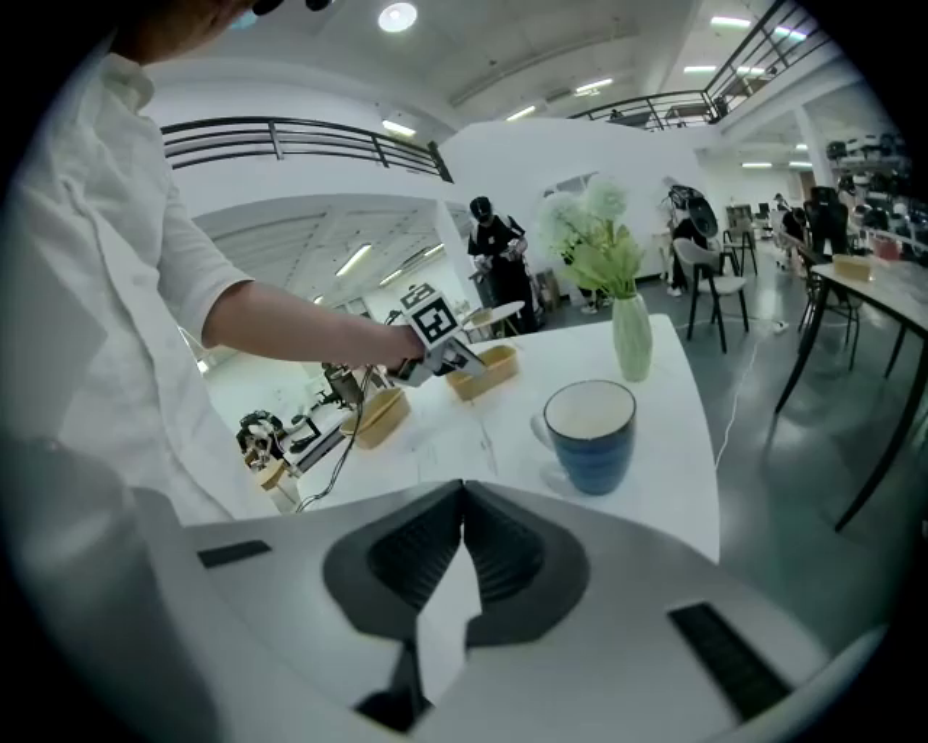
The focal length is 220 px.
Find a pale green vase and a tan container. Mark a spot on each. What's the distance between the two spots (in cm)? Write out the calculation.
Pale green vase: at (632, 338), depth ≈ 25.6 cm
Tan container: at (503, 367), depth ≈ 45.8 cm
Gap across the image ≈ 15.3 cm
Depth gap = 45.8 − 25.6 = 20.2 cm
Straight-line distance = √(gap across the image² + depth gap²) = √(15.3² + 20.2²) = 25.3 cm
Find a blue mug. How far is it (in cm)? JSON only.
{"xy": [585, 424], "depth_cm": 15.4}
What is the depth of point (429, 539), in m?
0.075
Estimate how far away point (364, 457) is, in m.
0.420
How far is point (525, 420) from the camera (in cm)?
32.9
